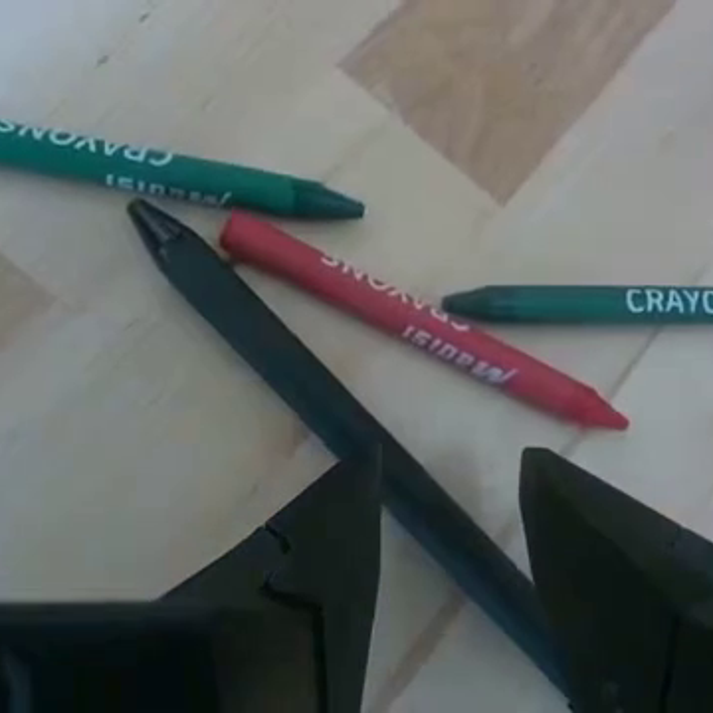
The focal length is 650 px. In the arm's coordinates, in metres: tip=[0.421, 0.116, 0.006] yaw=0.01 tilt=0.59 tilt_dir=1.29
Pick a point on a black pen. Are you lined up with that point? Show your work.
Black pen: pixel (333, 420)
Where the gripper would land: (435, 472)
Offset right in the image ≈ -0.019 m
Offset up in the image ≈ 0.009 m
Image right, in the arm's axes = (cos(yaw), sin(yaw)) = (cos(0.01), sin(0.01)) = (1.000, 0.010)
Image up, in the arm's axes = (-sin(yaw), cos(yaw)) = (-0.010, 1.000)
Move = offset right * image right + offset up * image up = -0.019 * (1.000, 0.010) + 0.009 * (-0.010, 1.000) = (-0.019, 0.009) m
Target = tip + move = (0.421, 0.116) + (-0.019, 0.009) = (0.402, 0.125) m
Length of the move = sqrt((-0.019)^2 + 0.009^2) = 0.021 m
Lined up (within 0.02 m)? 0.021 >= 0.02, so no
